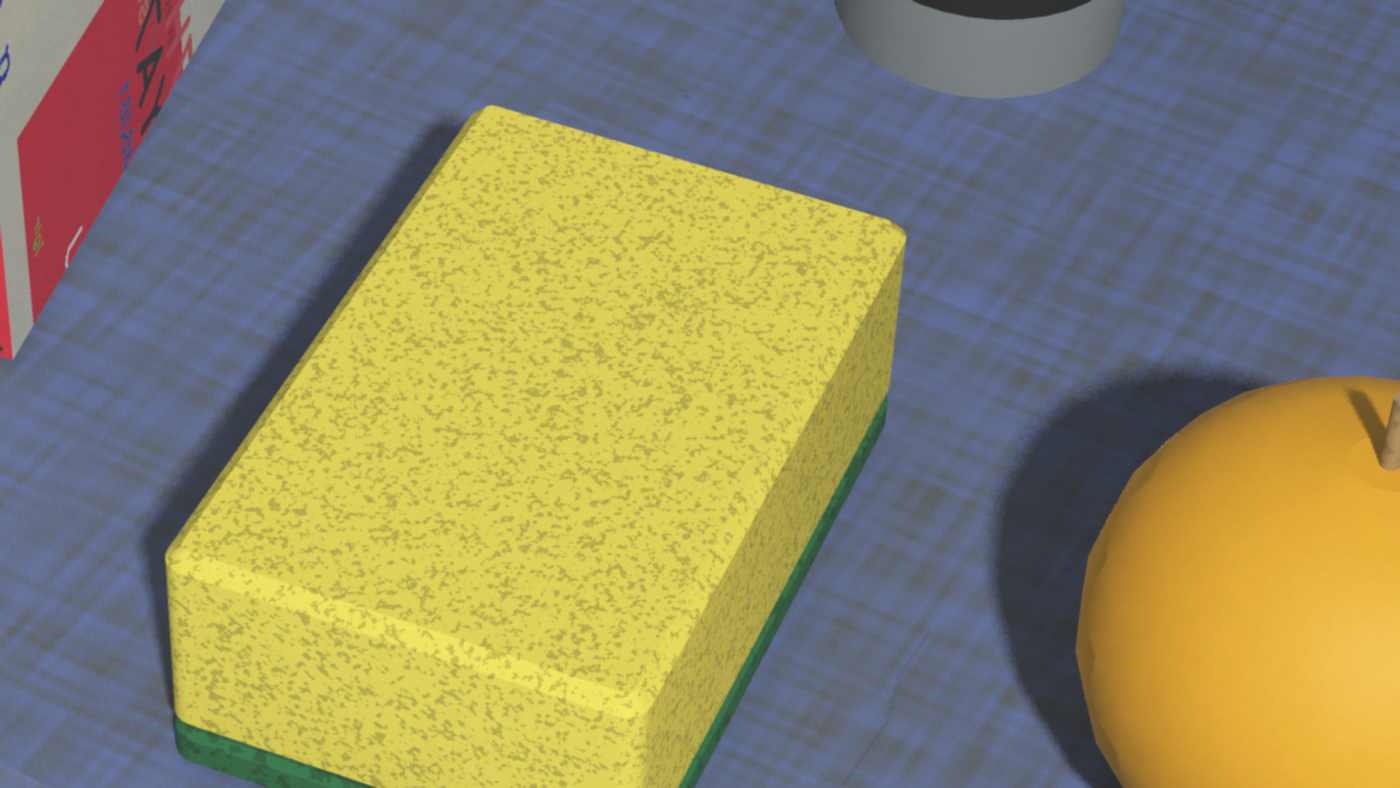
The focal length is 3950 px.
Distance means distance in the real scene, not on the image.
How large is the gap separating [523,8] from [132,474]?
0.115 meters

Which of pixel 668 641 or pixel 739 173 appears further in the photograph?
pixel 739 173

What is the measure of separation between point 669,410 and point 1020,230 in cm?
10.1

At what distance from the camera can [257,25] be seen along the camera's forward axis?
599 mm

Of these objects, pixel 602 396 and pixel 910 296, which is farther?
pixel 910 296

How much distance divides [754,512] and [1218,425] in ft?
0.187

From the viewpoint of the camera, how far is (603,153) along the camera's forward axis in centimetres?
52.4

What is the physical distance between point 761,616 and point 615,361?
0.122 ft

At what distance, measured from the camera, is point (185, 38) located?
0.586 meters

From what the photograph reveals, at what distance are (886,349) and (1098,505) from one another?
1.43 inches

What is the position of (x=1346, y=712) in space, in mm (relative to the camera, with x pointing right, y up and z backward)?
(73, -36, -444)

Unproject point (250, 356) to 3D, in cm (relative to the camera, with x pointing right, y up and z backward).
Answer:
(-6.2, 0.5, -54.5)

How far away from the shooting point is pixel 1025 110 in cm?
59.3

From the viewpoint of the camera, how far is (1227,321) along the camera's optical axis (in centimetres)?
56.1

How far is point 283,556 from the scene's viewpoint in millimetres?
467

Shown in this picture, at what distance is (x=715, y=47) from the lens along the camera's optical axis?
0.600 m

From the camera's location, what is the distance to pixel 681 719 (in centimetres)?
47.2

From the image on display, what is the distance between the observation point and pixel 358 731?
47.3 centimetres

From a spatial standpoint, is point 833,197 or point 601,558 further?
point 833,197

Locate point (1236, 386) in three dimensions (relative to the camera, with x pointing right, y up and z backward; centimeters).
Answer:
(7.5, 0.1, -55.1)

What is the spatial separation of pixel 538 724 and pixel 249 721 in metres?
0.041
